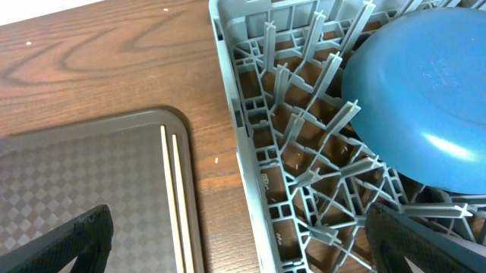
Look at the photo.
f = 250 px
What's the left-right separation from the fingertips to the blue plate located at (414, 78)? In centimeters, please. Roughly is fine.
15 centimetres right.
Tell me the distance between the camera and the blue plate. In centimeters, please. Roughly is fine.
22 centimetres.
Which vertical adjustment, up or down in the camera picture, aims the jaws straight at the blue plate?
Up.
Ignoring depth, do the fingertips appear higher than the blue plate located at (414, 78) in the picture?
No.
